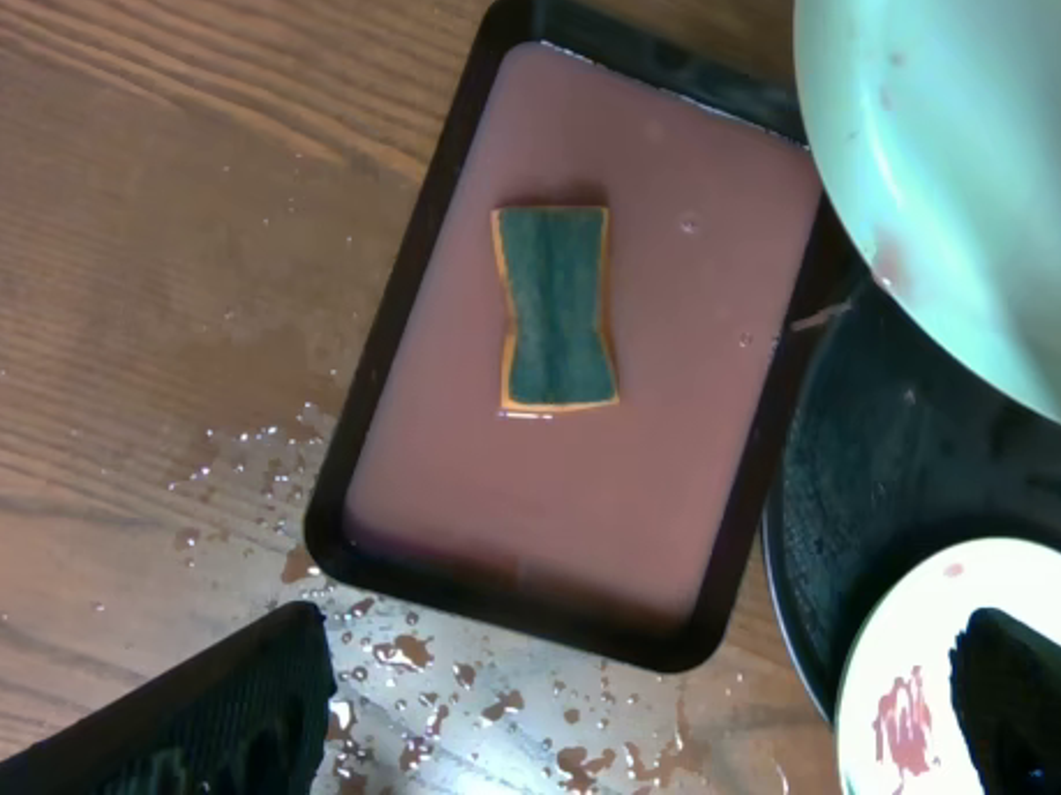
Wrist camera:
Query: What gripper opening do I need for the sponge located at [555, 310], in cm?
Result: A gripper closing on the sponge located at [555, 310] needs an opening of about 4.2 centimetres.
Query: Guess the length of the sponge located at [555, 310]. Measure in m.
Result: The object referred to as the sponge located at [555, 310] is roughly 0.095 metres long.
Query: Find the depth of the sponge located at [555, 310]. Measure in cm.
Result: From the lens, the sponge located at [555, 310] is about 35.2 centimetres away.
